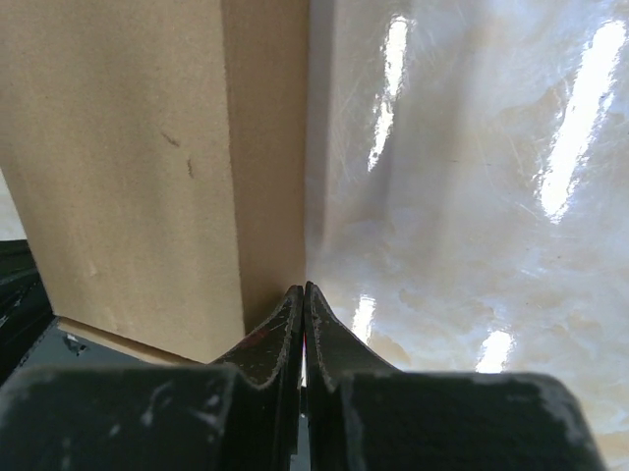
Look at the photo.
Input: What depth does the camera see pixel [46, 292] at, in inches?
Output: 6.6
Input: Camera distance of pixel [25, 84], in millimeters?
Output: 107
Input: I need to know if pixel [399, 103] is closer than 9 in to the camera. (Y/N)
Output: Y.
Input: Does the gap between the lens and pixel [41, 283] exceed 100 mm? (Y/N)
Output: Y.
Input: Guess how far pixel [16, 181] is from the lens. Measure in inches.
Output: 5.0
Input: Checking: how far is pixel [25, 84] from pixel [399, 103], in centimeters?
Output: 11.1
